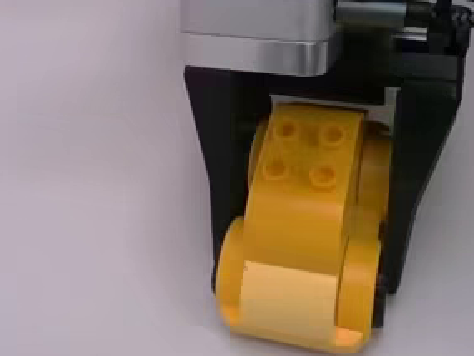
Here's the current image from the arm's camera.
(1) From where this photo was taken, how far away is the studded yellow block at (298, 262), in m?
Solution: 0.22 m
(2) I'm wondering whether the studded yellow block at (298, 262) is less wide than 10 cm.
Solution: yes
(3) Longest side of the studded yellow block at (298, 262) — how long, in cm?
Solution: 8 cm
